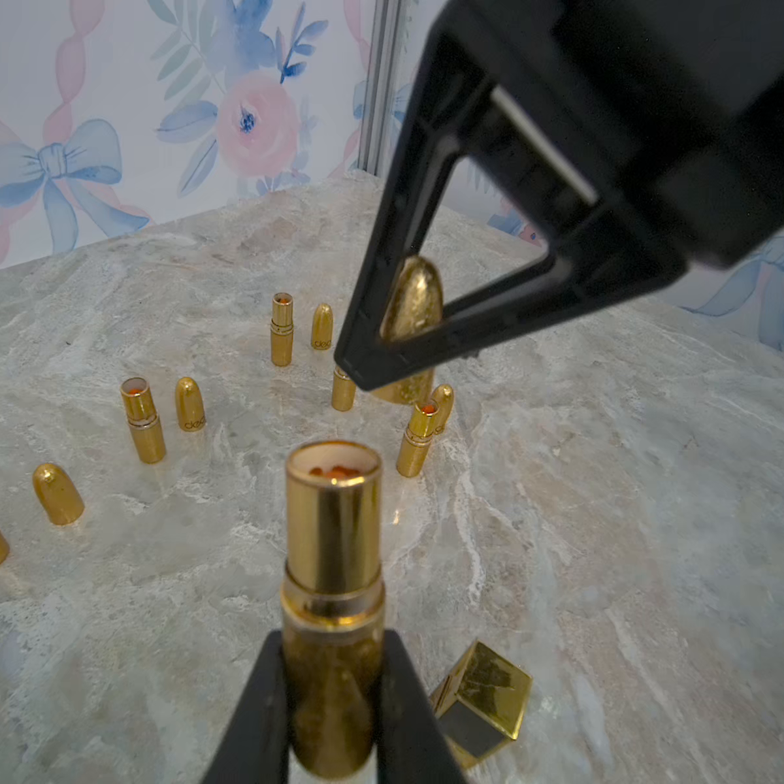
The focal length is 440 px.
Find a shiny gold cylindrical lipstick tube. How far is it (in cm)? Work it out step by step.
Position in the image: (332, 583)
Opposite edges: (282, 609), (384, 609)
Size in the image = 384 - 282 = 102 px
Real size: about 1.8 cm
Depth = focal length * real size / size in the image = 440 * 1.8 / 102 = 7.8 cm
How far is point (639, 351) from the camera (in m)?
0.458
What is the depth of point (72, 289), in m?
0.435
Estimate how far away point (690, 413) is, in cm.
39.7
